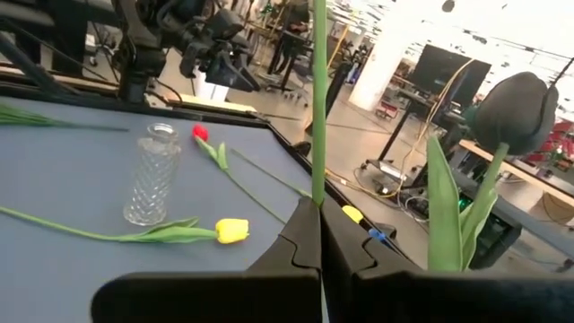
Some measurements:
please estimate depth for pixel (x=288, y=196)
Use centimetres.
Somewhere near 61.1 cm.
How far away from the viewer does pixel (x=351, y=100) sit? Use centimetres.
Depth: 536.3 cm.
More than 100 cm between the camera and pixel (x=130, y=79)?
no
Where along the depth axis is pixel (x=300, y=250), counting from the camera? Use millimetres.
About 66 mm from the camera.
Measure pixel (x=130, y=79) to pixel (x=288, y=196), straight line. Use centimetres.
It comes to 43.5 cm.
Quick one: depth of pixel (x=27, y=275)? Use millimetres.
The depth is 285 mm.
